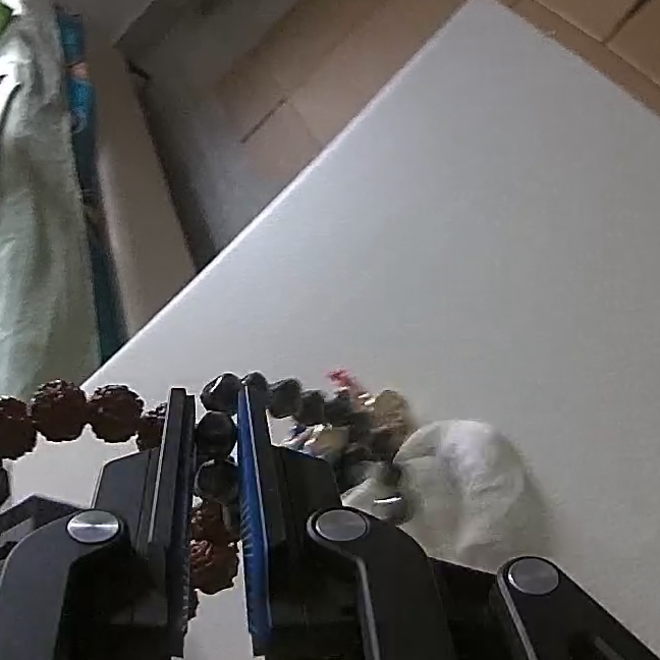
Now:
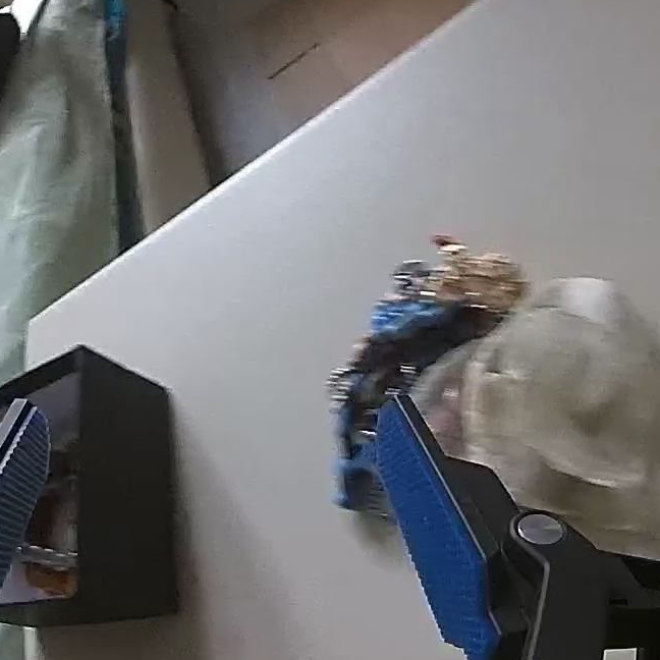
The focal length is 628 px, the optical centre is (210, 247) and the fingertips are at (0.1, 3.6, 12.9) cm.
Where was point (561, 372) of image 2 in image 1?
[442, 512]
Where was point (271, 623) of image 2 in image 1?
out of view
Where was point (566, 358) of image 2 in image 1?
[445, 501]
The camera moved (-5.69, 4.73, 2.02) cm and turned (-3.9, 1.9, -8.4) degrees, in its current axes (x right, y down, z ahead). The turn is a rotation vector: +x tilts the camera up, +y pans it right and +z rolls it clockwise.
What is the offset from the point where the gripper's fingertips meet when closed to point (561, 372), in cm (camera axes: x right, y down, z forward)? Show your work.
Match in image 1: (442, 512)
Lens distortion: too large to triangulate
Depth by eye ≈ 17.8 cm
Right of the camera ≈ 11.4 cm
Down from the camera ≈ 4.0 cm
Offset = (right, down, depth) − fingertips = (11.4, 4.0, 17.8) − (0.1, 3.6, 12.9) = (11.3, 0.4, 4.9) cm
If I closed now, would that point be between the fingertips? no
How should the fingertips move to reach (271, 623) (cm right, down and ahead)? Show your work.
Match in image 1: out of view, so can't triangulate
Depth by eye ≈ 21.2 cm
Right of the camera ≈ 2.4 cm
Down from the camera ≈ 14.7 cm
Offset = (right, down, depth) − fingertips = (2.4, 14.7, 21.2) − (0.1, 3.6, 12.9) = (2.3, 11.1, 8.3) cm
If I closed now, would that point be between the fingertips? no
